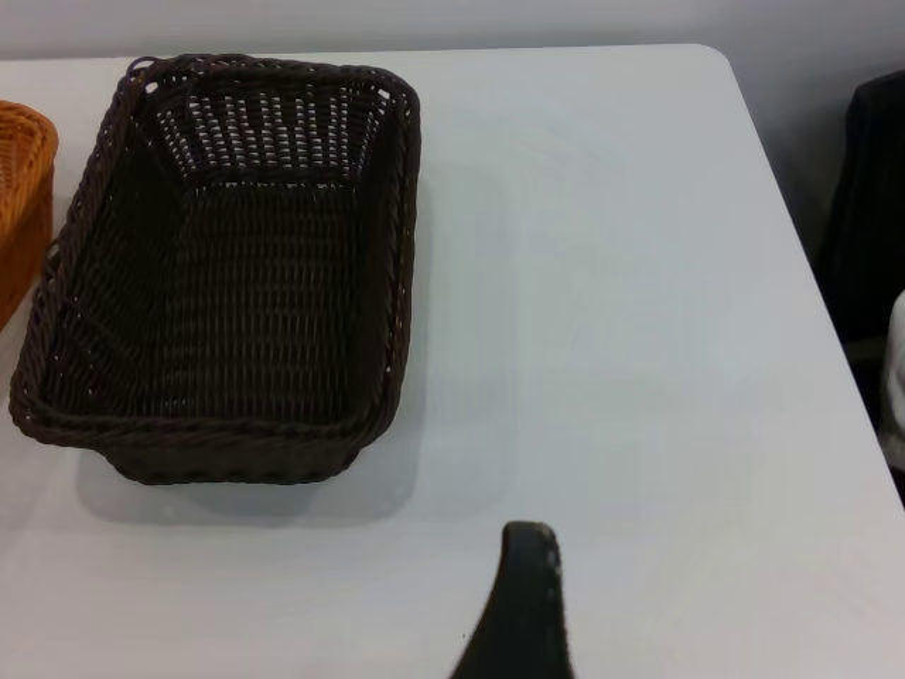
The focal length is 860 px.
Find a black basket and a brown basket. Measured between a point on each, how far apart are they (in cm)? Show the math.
Black basket: pixel (228, 270), depth ≈ 60.9 cm
Brown basket: pixel (21, 198), depth ≈ 56.4 cm
Gap across the image ≈ 12.9 cm
Depth gap = 60.9 − 56.4 = 4.5 cm
Distance = √(gap across the image² + depth gap²) = √(12.9² + 4.5²) = 13.7 cm
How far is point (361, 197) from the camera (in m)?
0.65
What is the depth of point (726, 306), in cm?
59.9
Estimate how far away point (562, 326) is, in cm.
58.6
